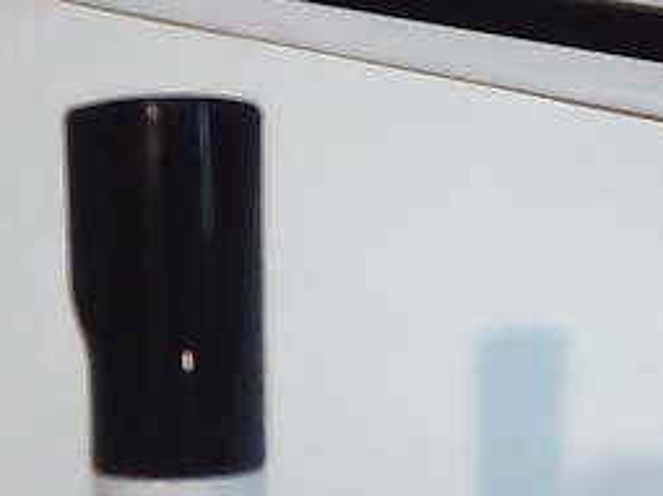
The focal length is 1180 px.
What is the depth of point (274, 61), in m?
0.304
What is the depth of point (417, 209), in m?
0.264
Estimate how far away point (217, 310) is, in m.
0.097
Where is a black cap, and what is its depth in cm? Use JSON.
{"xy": [165, 170], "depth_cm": 9.7}
